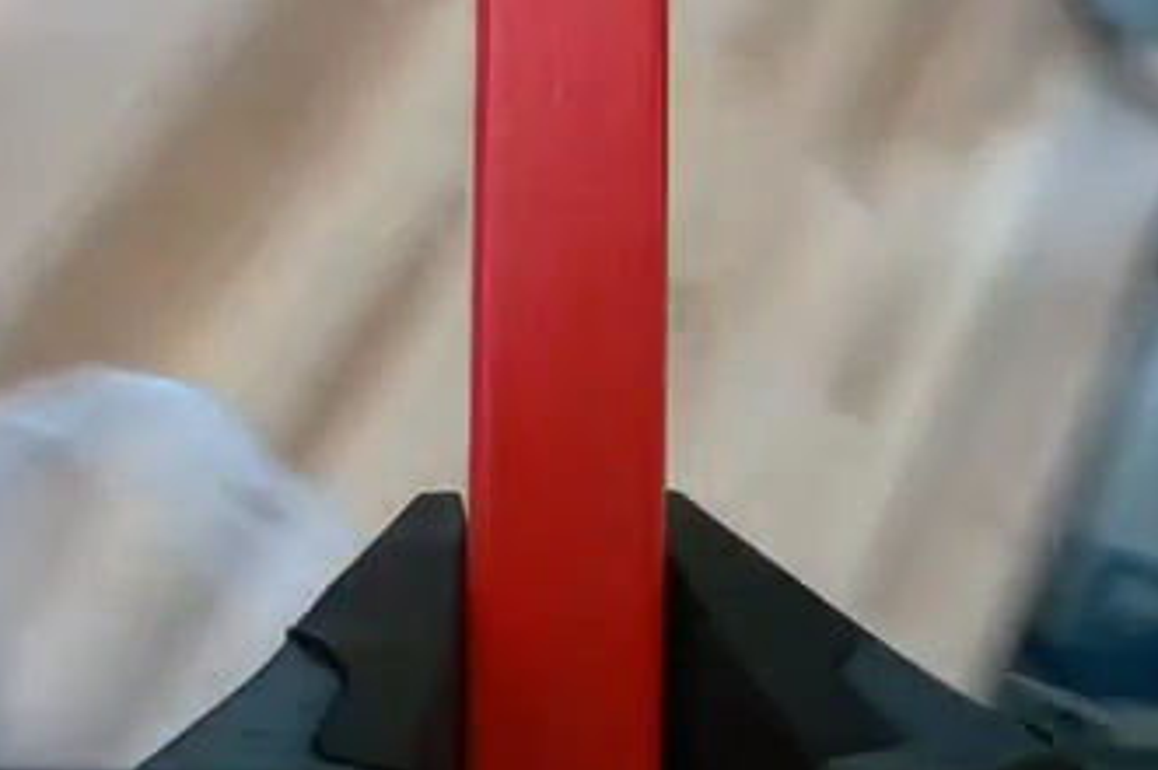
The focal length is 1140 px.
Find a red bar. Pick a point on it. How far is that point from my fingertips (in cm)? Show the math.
Where the fingertips would meet: pixel (550, 556), depth ≈ 11.0 cm
Red bar: pixel (572, 61), depth ≈ 8.7 cm
Ahead = object depth - fingertip depth = 8.7 - 11.0 = -2.3 cm
Right of the fingertips ≈ 0.0 cm
Down from the fingertips ≈ -4.2 cm
Total distance = sqrt(ahead^2 + right^2 + down^2) = sqrt((-2.3)^2 + 0.0^2 + (-4.2)^2) = 4.8 cm
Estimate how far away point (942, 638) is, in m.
0.465
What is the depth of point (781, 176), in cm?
39.6
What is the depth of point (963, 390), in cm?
46.6
